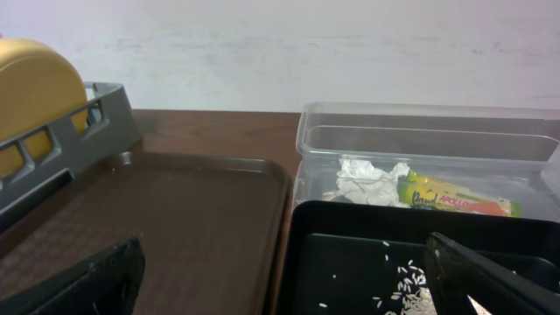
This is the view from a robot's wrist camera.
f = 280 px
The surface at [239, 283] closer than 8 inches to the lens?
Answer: no
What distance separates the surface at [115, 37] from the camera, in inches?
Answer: ~22.9 inches
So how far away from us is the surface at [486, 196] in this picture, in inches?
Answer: ~13.1 inches
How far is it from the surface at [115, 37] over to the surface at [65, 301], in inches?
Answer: ~25.8 inches
